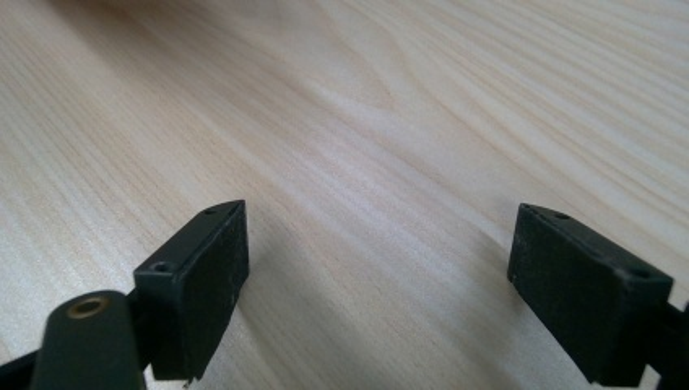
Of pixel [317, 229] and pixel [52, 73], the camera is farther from pixel [52, 73].
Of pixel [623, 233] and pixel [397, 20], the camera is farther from pixel [397, 20].
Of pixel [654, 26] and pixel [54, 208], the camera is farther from pixel [654, 26].
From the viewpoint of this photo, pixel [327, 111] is 129 millimeters away.
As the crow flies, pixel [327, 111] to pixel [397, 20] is 55 millimeters.
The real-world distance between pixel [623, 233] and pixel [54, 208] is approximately 182 millimeters.
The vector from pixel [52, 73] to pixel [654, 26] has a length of 242 millimeters.
